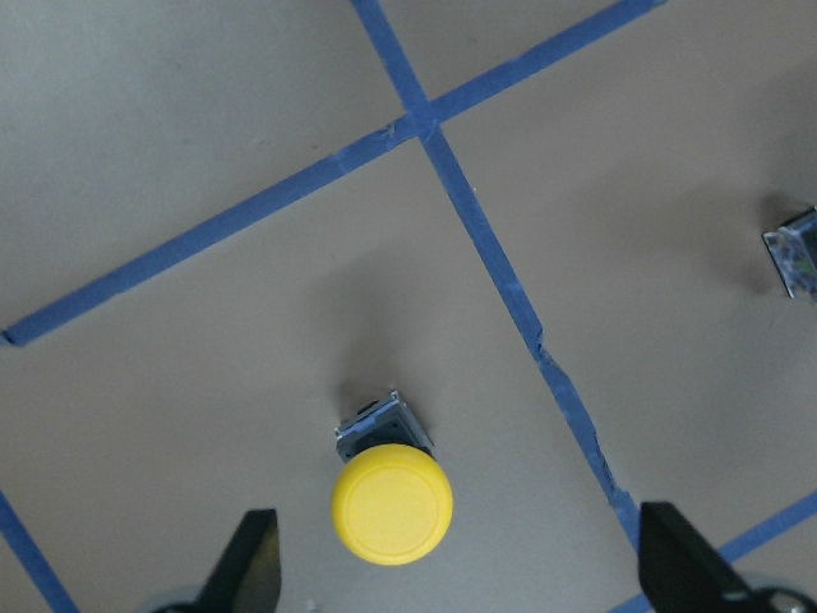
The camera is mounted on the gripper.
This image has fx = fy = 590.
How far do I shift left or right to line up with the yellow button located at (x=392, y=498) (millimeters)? left 18 mm
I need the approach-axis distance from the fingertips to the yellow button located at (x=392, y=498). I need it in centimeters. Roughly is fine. 2 cm
